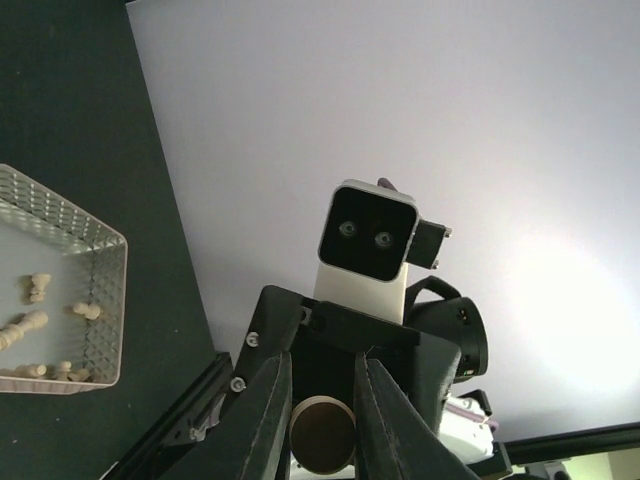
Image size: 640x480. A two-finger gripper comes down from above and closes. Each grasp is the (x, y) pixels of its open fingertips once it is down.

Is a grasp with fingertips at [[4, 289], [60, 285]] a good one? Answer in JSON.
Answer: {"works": true}

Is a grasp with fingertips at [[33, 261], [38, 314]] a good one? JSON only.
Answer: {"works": false, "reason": "blocked"}

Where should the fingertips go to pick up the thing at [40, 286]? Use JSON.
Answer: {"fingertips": [[17, 285], [52, 289]]}

